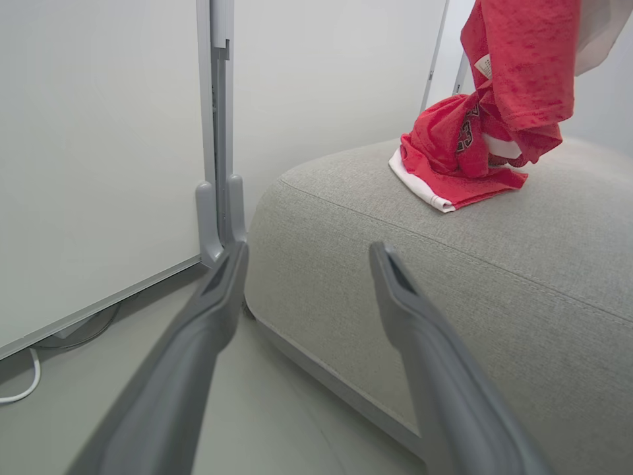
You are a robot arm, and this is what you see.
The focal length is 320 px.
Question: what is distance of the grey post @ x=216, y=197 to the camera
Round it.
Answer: approximately 27 in

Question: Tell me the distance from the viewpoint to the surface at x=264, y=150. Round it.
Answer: approximately 29 in

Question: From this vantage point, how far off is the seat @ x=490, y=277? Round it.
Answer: approximately 11 in

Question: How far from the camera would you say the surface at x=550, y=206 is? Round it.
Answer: approximately 13 in

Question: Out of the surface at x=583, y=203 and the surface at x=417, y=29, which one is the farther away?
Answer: the surface at x=417, y=29

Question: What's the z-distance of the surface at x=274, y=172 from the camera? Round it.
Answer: approximately 32 in

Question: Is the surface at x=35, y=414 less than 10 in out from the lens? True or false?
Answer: false

